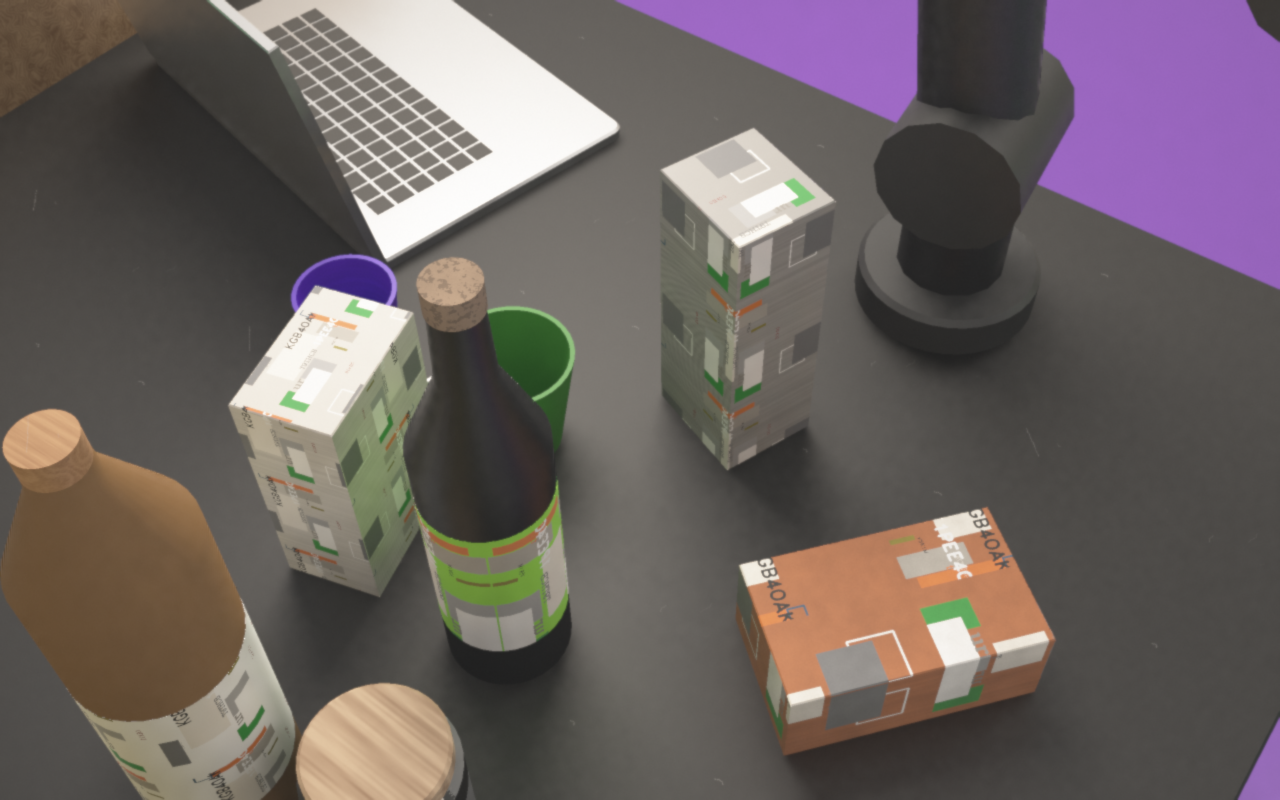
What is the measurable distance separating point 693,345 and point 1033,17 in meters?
0.281

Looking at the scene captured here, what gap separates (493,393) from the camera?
0.663 metres

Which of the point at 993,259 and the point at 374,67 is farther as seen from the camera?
the point at 374,67

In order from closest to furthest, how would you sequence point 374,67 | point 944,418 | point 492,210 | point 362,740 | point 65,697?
point 362,740 < point 65,697 < point 944,418 < point 492,210 < point 374,67

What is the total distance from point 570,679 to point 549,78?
560 mm

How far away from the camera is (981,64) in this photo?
832 millimetres

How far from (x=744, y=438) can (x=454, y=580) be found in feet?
0.801

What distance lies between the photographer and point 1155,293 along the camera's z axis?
1.022 m

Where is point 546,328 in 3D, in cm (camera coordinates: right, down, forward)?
(-6.1, -4.7, 91.1)

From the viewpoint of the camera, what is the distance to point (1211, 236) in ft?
7.567

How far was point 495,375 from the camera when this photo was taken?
660 mm

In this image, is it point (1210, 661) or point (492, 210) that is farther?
point (492, 210)

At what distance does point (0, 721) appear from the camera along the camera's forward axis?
32.13 inches

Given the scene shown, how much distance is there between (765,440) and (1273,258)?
65.58 inches

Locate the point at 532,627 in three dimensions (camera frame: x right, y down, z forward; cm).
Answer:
(-6.1, 12.8, 78.6)

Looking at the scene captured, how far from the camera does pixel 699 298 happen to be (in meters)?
0.841

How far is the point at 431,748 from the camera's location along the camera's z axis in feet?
2.287

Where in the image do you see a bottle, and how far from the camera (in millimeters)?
[485,491], 681 millimeters
